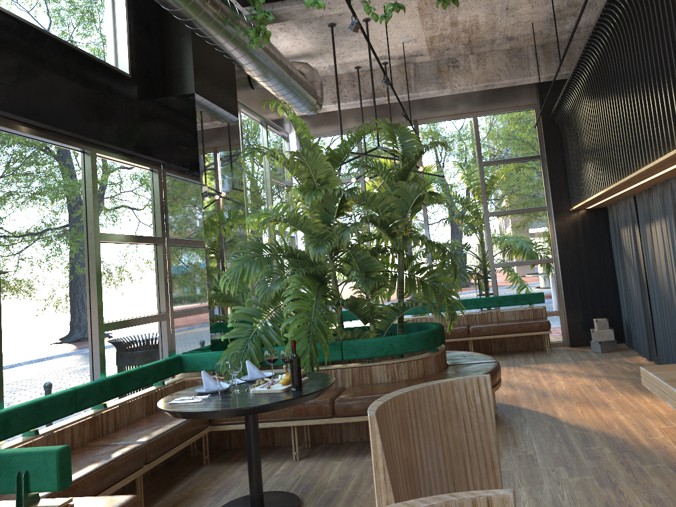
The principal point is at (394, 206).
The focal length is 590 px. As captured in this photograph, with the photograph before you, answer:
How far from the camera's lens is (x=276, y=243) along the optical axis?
5.91m

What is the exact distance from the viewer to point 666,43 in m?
4.09

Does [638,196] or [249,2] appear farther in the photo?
[638,196]

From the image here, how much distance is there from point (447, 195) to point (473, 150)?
0.82 metres

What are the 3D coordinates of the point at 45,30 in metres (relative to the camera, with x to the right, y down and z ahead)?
(-2.42, -1.22, 4.06)

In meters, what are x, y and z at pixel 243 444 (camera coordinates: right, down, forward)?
(-1.31, 2.08, 5.12)

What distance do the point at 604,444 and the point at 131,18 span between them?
206 inches

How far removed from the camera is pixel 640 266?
7232 millimetres

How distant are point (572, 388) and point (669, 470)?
8.07 feet

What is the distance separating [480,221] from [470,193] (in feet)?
1.55

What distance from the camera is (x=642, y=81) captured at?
478 cm

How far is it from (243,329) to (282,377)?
1.50 metres

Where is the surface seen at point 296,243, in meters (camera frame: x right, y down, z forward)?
(-1.57, 0.59, 9.41)

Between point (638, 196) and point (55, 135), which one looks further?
point (638, 196)

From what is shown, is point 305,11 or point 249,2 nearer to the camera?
point 249,2

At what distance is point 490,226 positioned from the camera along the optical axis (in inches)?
366

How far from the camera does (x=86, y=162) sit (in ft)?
15.0

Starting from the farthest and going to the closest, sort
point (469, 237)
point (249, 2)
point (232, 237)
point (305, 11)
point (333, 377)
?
point (469, 237)
point (232, 237)
point (305, 11)
point (249, 2)
point (333, 377)

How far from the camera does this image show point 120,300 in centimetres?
482

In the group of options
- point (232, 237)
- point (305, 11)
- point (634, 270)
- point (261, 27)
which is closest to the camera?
point (261, 27)

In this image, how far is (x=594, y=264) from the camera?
8780 mm

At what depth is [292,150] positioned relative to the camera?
9.61 metres

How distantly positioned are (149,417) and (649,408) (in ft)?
13.6
